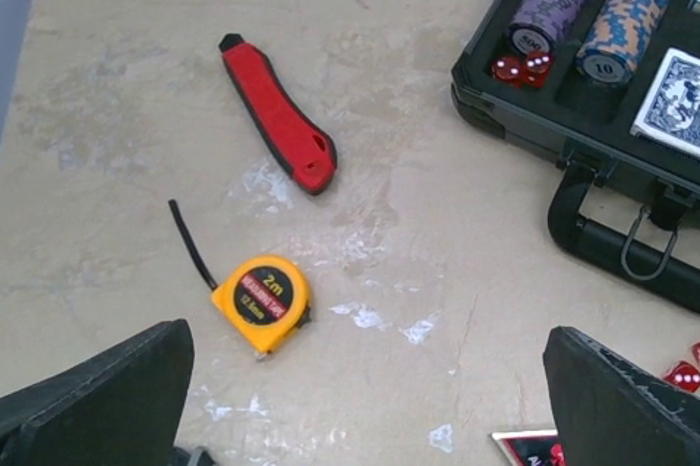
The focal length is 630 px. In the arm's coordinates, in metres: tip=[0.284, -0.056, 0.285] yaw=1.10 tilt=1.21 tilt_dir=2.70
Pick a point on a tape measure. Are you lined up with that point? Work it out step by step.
Tape measure: at (259, 305)
Going straight down, the gripper lands at: (415, 423)
Error right in the image ~ -0.102 m
Error up in the image ~ 0.072 m
Image right, in the arm's axes = (cos(yaw), sin(yaw)) = (cos(1.10), sin(1.10)) = (0.454, 0.891)
Image up, in the arm's axes = (-sin(yaw), cos(yaw)) = (-0.891, 0.454)
Move = error right * image right + error up * image up = -0.102 * (0.454, 0.891) + 0.072 * (-0.891, 0.454) = (-0.110, -0.058) m
Goal = tip + move = (0.284, -0.056) + (-0.110, -0.058) = (0.174, -0.114) m
Distance to move = sqrt((-0.110)**2 + (-0.058)**2) = 0.124 m
Lined up (within 0.02 m)? 0.124 >= 0.02, so no
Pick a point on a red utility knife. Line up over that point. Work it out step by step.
Red utility knife: at (277, 134)
Going straight down, the gripper lands at: (415, 423)
Error right in the image ~ -0.098 m
Error up in the image ~ 0.197 m
Image right, in the arm's axes = (cos(yaw), sin(yaw)) = (cos(1.10), sin(1.10)) = (0.454, 0.891)
Image up, in the arm's axes = (-sin(yaw), cos(yaw)) = (-0.891, 0.454)
Move = error right * image right + error up * image up = -0.098 * (0.454, 0.891) + 0.197 * (-0.891, 0.454) = (-0.220, 0.002) m
Goal = tip + move = (0.284, -0.056) + (-0.220, 0.002) = (0.064, -0.054) m
Distance to move = sqrt((-0.220)**2 + 0.002**2) = 0.220 m
Lined up already (within 0.02 m)? 0.220 >= 0.02, so no
